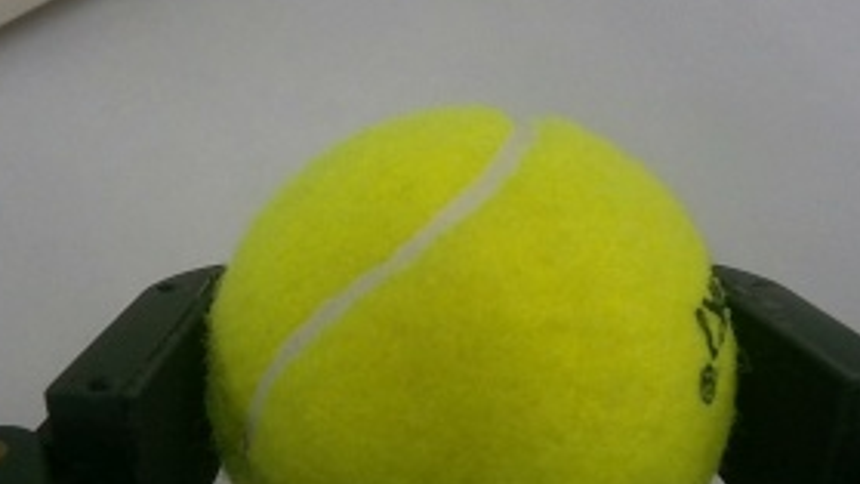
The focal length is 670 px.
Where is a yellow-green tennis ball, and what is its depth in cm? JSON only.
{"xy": [470, 337], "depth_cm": 6.8}
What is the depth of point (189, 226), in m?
0.14
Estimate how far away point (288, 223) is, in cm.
8.0
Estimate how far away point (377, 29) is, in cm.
15.3
